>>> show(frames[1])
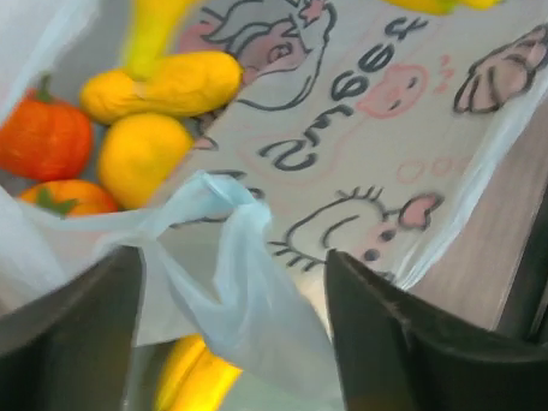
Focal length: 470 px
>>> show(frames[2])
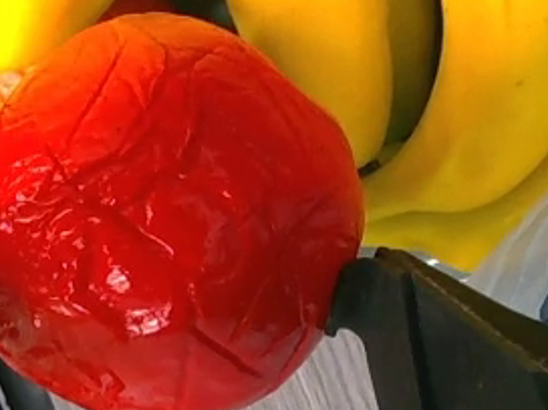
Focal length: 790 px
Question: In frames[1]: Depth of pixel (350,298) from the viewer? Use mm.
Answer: Roughly 119mm.

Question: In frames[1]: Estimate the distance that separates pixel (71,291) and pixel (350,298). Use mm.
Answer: Roughly 66mm in a straight line.

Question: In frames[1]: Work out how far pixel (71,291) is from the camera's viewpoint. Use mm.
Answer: Somewhere near 100mm.

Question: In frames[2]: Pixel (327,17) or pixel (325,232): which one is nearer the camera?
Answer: Pixel (325,232) sits closer.

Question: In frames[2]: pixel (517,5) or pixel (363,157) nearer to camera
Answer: pixel (517,5)

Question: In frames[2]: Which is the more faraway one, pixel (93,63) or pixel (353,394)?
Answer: Pixel (353,394) is more distant.

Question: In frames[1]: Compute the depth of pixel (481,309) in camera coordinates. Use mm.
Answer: I'd say 405mm.

